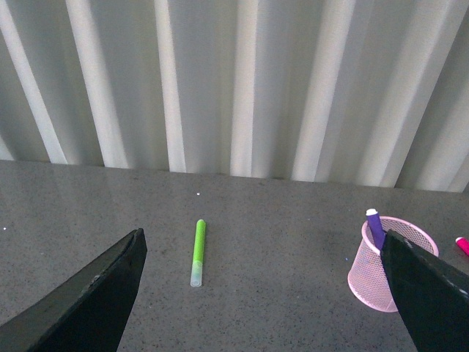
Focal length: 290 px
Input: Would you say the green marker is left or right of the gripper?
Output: left
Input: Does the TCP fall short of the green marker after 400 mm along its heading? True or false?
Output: false
